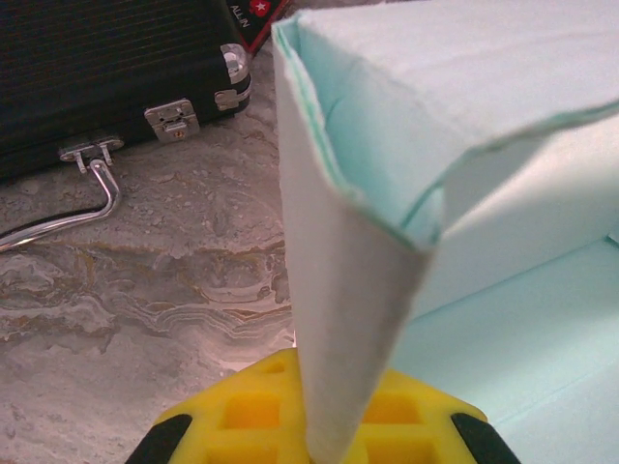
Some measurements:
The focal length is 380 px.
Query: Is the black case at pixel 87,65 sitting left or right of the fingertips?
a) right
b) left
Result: b
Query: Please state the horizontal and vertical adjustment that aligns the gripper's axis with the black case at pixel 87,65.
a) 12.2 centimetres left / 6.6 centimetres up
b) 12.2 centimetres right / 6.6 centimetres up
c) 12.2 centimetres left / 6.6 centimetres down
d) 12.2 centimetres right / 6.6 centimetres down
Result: a
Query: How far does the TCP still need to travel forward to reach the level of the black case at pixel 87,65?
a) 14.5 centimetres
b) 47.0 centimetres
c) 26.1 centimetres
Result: a
